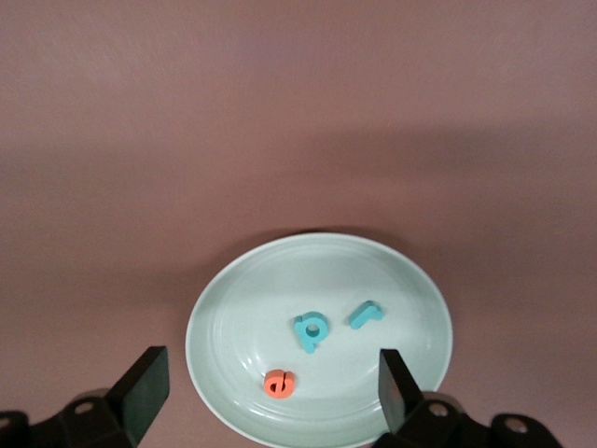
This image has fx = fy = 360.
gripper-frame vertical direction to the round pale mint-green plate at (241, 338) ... down
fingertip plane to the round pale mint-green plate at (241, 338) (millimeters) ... 121
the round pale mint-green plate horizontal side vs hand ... left
